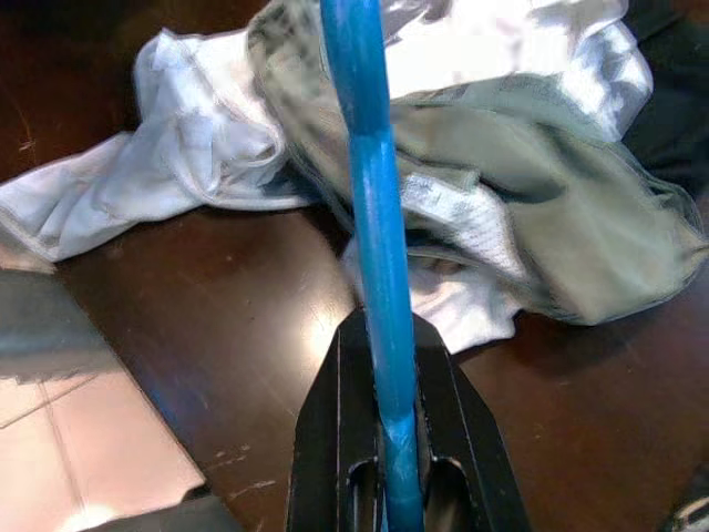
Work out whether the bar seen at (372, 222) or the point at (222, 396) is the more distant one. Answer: The point at (222, 396).
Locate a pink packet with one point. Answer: Not in this picture.
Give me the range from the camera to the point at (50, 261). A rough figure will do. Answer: 24 centimetres.
